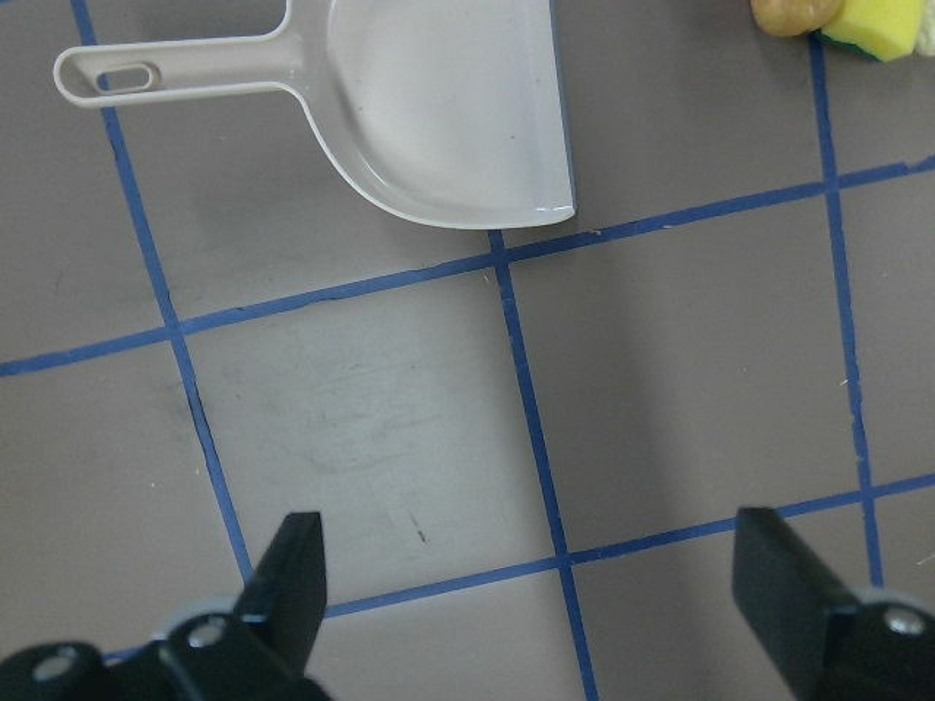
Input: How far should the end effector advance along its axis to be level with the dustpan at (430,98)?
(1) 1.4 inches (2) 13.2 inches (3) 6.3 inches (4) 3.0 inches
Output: (2)
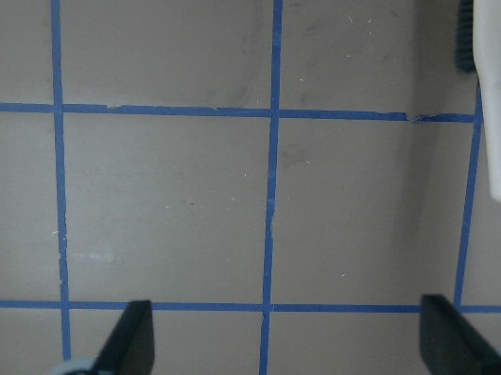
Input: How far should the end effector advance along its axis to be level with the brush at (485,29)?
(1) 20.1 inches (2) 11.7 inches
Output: (2)
